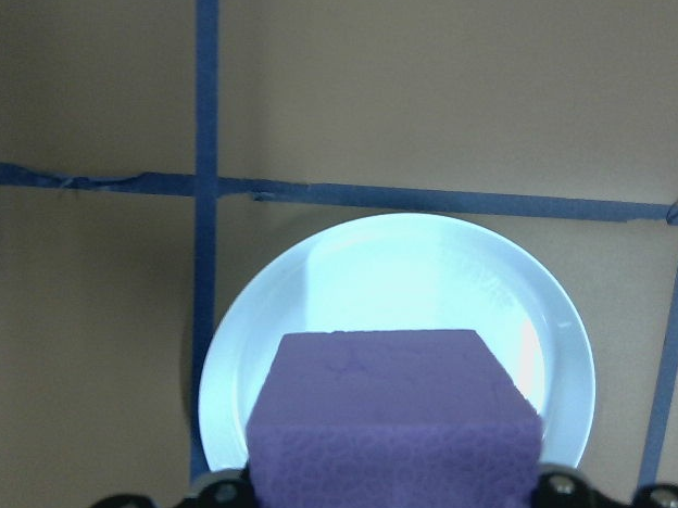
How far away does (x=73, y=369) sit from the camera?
10.00 inches

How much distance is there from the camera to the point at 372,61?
232 millimetres

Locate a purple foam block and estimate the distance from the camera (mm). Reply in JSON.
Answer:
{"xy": [391, 427], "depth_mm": 111}

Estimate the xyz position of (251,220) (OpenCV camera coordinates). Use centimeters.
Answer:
(-4.2, -1.6, 24.4)

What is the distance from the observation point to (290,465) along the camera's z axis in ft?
0.368

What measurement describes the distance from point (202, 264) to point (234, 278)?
1.7 centimetres

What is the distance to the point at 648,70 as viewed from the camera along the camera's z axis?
239 mm

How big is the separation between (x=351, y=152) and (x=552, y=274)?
12.0 centimetres

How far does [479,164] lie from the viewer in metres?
0.243

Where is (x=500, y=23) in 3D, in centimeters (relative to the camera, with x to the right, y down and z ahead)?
(7.5, -10.7, 23.2)

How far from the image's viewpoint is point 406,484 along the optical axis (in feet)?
0.373

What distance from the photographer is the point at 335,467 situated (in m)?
0.113

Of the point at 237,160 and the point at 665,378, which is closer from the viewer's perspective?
the point at 237,160

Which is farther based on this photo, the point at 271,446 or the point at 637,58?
the point at 637,58

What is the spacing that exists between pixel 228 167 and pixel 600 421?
238 mm

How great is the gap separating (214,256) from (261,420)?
0.144m

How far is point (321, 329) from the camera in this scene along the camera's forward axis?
24.9 centimetres

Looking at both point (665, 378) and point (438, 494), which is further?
point (665, 378)
